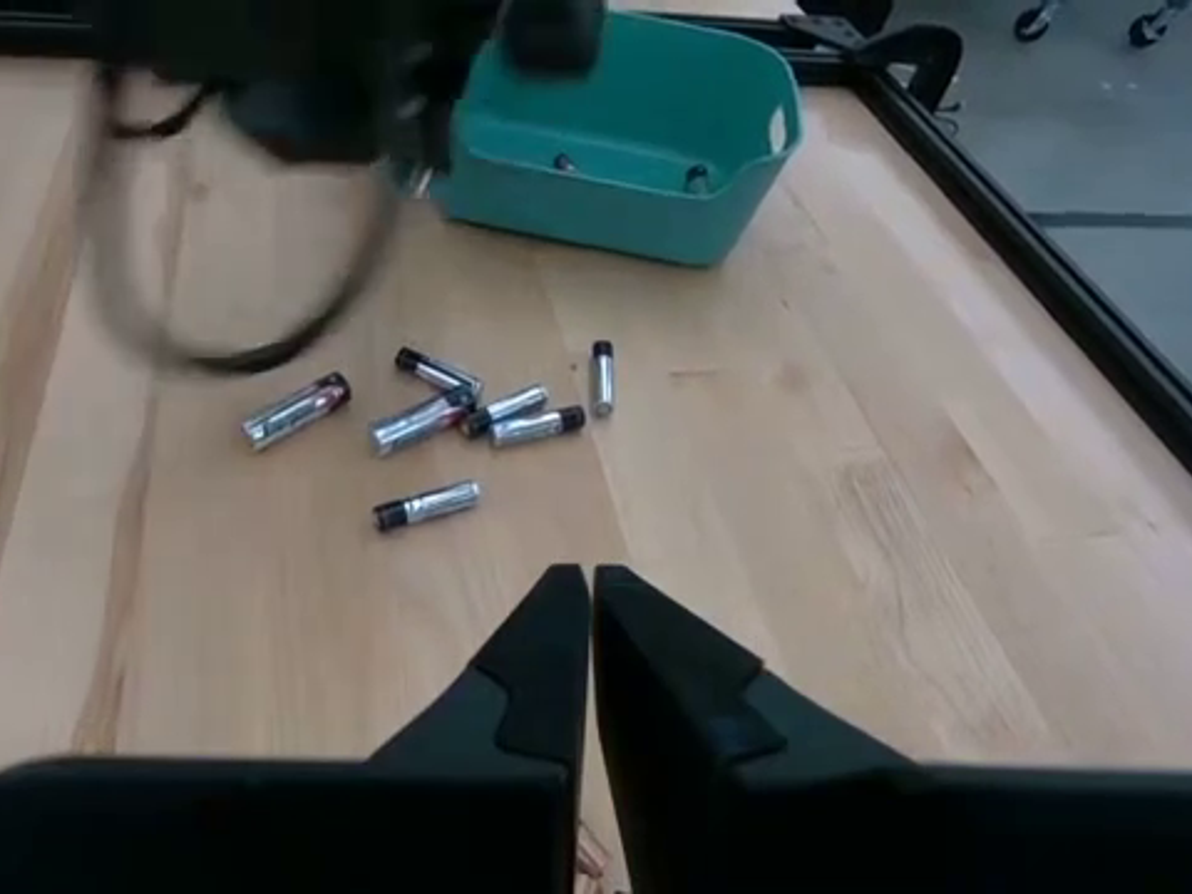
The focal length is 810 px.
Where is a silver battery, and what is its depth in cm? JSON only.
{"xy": [428, 418], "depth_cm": 34.8}
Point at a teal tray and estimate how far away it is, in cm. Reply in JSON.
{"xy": [622, 160], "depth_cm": 52.1}
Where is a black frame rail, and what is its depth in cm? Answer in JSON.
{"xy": [848, 60], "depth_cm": 62.8}
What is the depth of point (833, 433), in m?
0.386
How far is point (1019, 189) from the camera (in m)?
2.462
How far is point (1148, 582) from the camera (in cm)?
34.9
